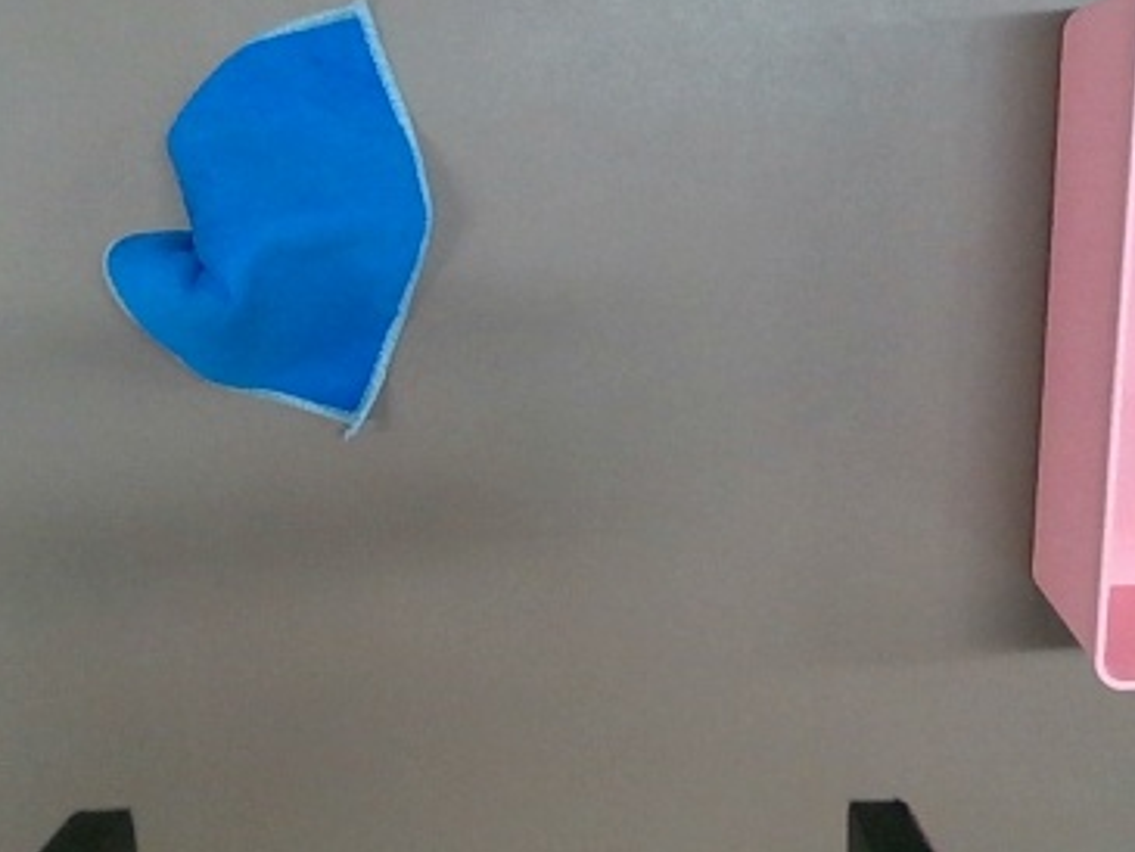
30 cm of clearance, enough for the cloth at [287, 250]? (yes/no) Yes.
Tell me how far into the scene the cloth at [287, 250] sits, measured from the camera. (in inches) About 21.1 in.
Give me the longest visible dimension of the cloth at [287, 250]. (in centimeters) About 19.6 cm.
